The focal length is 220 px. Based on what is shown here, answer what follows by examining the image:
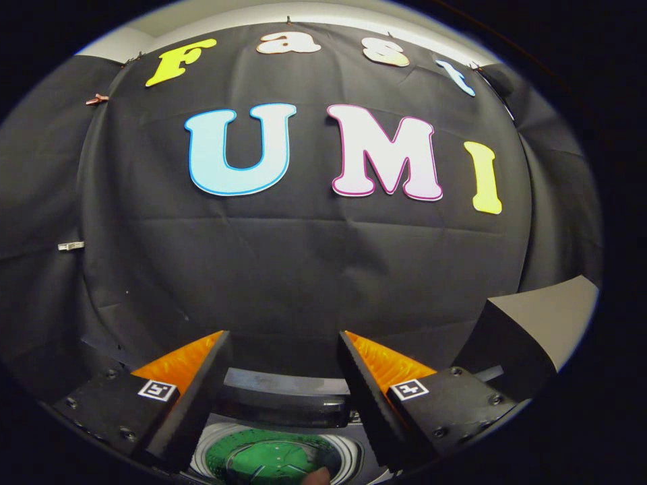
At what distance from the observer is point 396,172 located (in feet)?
1.89

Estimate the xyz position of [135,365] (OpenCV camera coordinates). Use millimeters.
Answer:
(-795, 626, 543)

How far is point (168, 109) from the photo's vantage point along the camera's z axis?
456 millimetres

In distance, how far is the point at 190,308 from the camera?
0.55 m

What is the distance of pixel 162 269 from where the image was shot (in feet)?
1.72

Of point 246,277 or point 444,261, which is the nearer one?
point 246,277

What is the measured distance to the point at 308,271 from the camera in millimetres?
581

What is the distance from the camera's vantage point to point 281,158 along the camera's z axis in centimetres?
53.5

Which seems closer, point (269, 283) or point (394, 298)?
point (269, 283)

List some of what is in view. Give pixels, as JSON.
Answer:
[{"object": "small top-loading washing machine", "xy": [205, 450]}, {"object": "dark lid", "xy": [288, 391]}, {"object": "green drum", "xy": [261, 458]}]

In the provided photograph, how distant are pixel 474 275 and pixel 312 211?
62.7 cm

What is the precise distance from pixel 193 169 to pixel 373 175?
1.626 ft

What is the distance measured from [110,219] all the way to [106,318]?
46.2 centimetres

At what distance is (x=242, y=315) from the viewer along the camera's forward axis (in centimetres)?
57.6

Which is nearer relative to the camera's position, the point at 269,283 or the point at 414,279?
the point at 269,283

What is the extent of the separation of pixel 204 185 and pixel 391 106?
630 millimetres

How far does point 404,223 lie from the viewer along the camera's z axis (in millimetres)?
598

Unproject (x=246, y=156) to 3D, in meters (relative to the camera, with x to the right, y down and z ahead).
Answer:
(-0.195, -0.266, 0.522)
